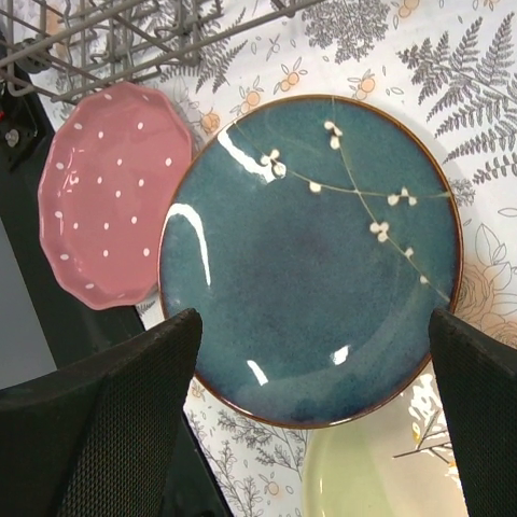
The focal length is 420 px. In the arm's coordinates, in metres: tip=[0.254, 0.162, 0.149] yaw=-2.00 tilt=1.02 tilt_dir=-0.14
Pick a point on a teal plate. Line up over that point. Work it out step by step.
Teal plate: pixel (310, 242)
Spot straight below the gripper: (397, 310)
Offset right in the image ≈ -0.062 m
Offset up in the image ≈ 0.046 m
Image right, in the arm's axes = (cos(yaw), sin(yaw)) = (cos(-2.00), sin(-2.00)) = (-0.416, -0.909)
Image up, in the arm's axes = (-sin(yaw), cos(yaw)) = (0.909, -0.416)
Move = offset right × image right + offset up × image up = -0.062 × (-0.416, -0.909) + 0.046 × (0.909, -0.416) = (0.068, 0.037) m
Goal = tip + move = (0.254, 0.162) + (0.068, 0.037) = (0.322, 0.199) m
Distance to move = √(0.068² + 0.037²) = 0.077 m
Lined up already (within 0.02 m)? 0.077 ≥ 0.02, so no
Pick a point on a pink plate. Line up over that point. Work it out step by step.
Pink plate: pixel (121, 151)
Spot straight below the gripper: (397, 310)
Offset right in the image ≈ -0.253 m
Offset up in the image ≈ 0.138 m
Image right, in the arm's axes = (cos(yaw), sin(yaw)) = (cos(-2.00), sin(-2.00)) = (-0.416, -0.909)
Image up, in the arm's axes = (-sin(yaw), cos(yaw)) = (0.909, -0.416)
Move = offset right × image right + offset up × image up = -0.253 × (-0.416, -0.909) + 0.138 × (0.909, -0.416) = (0.231, 0.173) m
Goal = tip + move = (0.254, 0.162) + (0.231, 0.173) = (0.485, 0.335) m
Distance to move = √(0.231² + 0.173²) = 0.289 m
Lined up already (within 0.02 m)? 0.289 ≥ 0.02, so no
